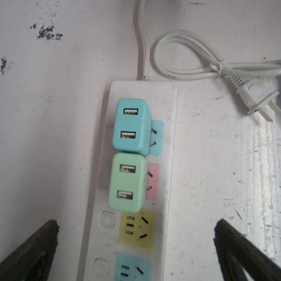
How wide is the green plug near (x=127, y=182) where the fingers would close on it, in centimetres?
2.8
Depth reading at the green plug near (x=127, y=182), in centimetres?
12.0
